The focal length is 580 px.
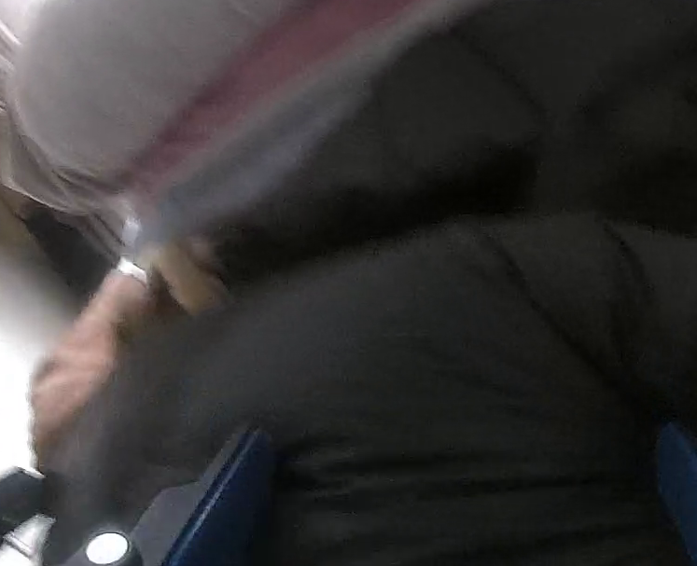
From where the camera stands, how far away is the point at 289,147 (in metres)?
0.556

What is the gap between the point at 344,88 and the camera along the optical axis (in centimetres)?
49.5

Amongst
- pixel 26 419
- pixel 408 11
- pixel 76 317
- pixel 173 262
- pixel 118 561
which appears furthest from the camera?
pixel 76 317

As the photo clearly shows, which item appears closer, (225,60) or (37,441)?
(225,60)

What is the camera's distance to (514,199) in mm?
255

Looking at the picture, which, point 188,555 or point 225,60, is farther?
point 225,60

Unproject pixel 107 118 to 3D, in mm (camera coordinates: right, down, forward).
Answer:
(-247, -160, 524)

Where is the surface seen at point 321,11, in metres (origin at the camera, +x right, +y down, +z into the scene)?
(-0.031, -0.233, 0.458)

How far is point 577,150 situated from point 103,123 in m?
0.472

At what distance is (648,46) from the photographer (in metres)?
0.230

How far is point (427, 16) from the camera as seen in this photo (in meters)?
0.431

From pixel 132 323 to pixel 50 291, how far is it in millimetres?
1779

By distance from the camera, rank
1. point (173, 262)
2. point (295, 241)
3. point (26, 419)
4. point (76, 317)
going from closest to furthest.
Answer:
point (295, 241) < point (173, 262) < point (26, 419) < point (76, 317)

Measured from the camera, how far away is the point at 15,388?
1.611m

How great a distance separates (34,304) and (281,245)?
2058 millimetres

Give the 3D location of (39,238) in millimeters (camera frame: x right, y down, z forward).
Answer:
(-1204, -165, 1981)

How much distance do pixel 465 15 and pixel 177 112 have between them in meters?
0.311

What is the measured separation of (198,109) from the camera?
54.9cm

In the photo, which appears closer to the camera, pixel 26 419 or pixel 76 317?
pixel 26 419

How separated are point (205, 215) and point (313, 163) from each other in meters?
0.332

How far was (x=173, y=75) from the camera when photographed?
49.8 centimetres

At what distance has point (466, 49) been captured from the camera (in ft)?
1.120

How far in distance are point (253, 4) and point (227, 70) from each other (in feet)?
0.285
